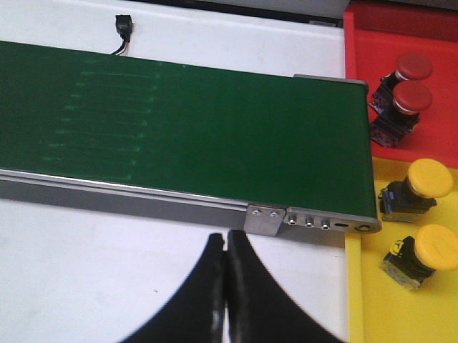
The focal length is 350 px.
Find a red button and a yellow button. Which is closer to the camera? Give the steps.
Red button: at (413, 66), depth: about 37.5 cm
Yellow button: at (436, 242), depth: about 28.2 cm
Compare the depths: 28.2 < 37.5
Answer: yellow button
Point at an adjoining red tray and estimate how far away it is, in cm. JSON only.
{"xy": [382, 31], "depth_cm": 51.5}
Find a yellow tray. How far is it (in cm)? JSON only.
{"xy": [390, 314], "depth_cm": 32.5}
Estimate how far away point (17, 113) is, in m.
0.34
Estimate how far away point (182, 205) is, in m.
0.32
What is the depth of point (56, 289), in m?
0.33
